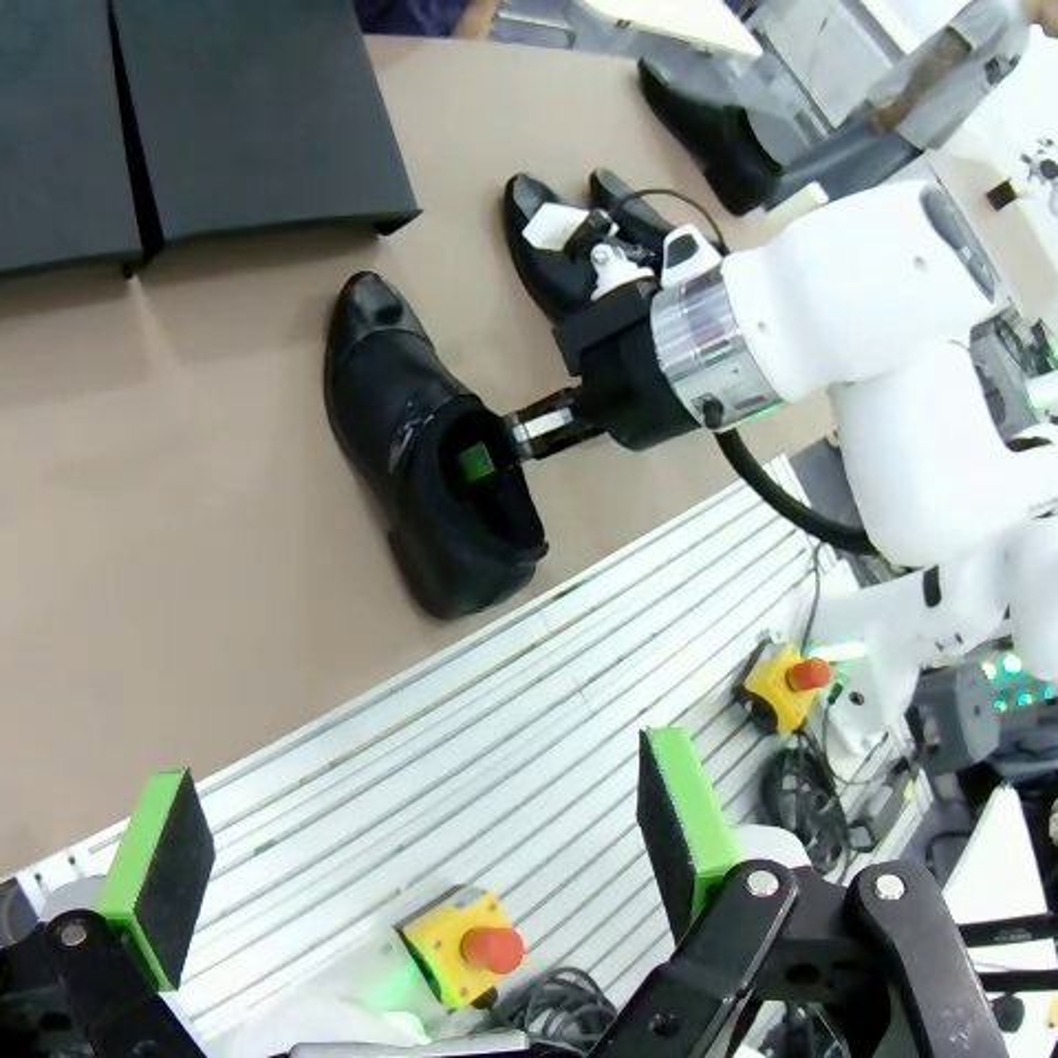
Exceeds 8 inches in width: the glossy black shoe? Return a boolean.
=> False
